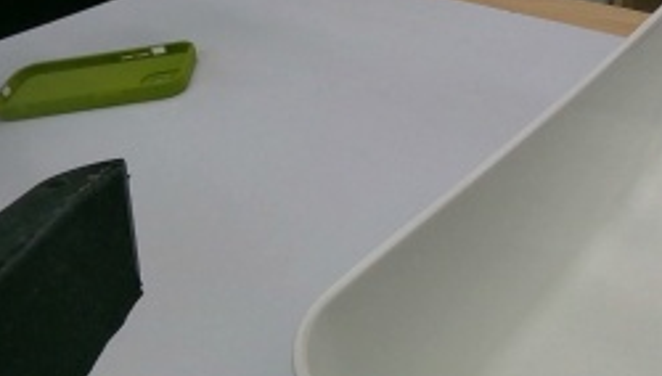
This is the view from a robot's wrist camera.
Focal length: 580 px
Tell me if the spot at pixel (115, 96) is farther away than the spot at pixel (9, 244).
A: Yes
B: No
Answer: A
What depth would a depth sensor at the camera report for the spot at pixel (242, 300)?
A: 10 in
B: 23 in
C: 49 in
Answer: A
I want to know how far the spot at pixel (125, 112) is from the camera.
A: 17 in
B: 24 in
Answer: A
